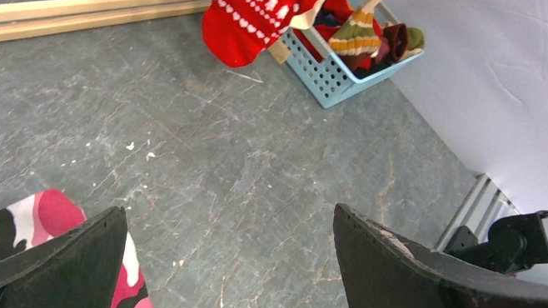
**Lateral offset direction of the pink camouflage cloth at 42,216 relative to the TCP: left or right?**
Left

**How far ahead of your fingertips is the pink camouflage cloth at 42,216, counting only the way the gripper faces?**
70 mm

